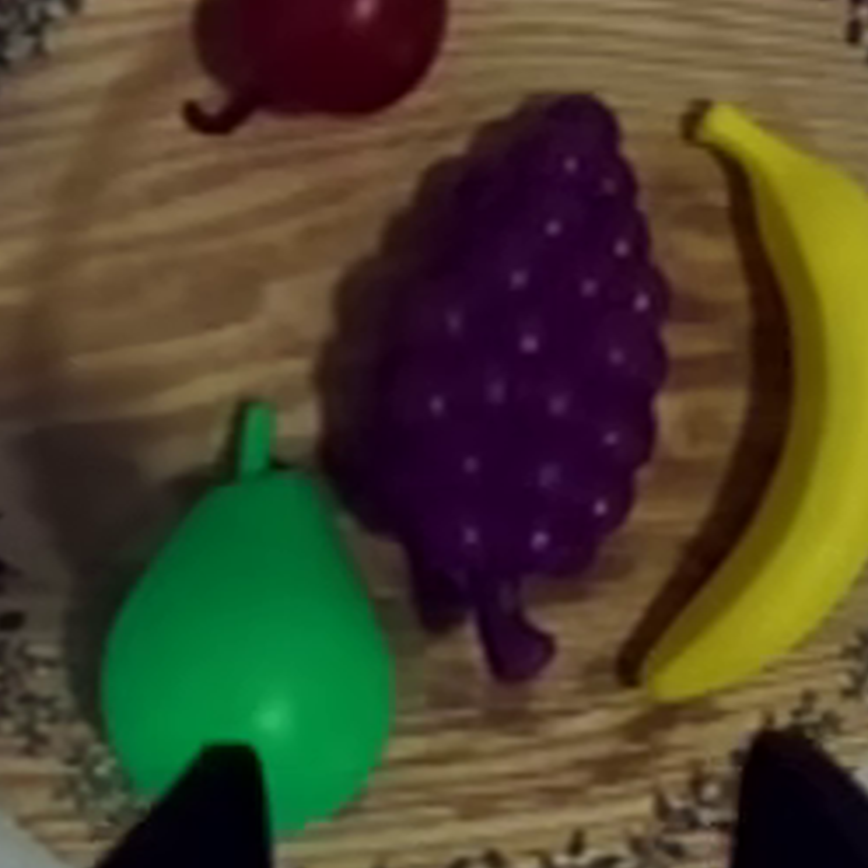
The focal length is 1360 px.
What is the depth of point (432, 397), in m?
0.298
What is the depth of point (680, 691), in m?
0.361
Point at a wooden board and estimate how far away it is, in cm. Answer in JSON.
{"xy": [99, 264], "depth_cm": 31.3}
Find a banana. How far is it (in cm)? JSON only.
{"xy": [792, 568], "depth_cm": 35.2}
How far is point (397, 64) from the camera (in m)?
0.287
